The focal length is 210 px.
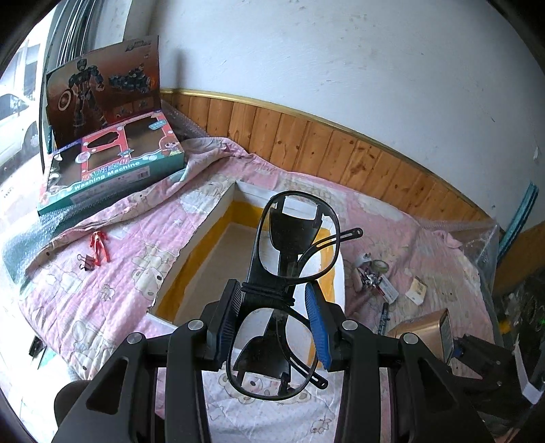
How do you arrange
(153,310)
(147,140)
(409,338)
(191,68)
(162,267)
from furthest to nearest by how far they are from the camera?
(191,68) > (147,140) > (162,267) > (153,310) > (409,338)

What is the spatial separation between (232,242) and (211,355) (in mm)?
390

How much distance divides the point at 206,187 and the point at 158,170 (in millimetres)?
156

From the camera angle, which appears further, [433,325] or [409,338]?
[433,325]

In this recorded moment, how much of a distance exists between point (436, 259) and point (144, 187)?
1.021 m

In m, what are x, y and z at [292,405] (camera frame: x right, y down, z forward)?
(0.031, 0.268, 0.239)

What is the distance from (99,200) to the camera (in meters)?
0.420

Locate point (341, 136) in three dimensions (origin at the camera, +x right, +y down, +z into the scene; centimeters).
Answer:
(23.9, -32.7, 64.5)

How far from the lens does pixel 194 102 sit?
656mm

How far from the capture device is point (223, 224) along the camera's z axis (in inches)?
16.98

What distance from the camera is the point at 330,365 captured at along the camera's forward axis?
6.5cm

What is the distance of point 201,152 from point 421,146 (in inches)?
32.09

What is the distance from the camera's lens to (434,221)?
0.734 meters

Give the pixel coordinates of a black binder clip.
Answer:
[88, 263]

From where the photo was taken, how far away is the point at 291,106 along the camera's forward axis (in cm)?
62.4

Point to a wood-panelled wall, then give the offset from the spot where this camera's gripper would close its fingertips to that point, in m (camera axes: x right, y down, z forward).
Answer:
[341,153], offset (0.245, -0.310, 0.554)

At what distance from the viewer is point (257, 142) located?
729 millimetres

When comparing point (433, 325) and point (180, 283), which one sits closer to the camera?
point (433, 325)

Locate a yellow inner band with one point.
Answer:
(192, 275)

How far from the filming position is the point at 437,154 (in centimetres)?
57.4
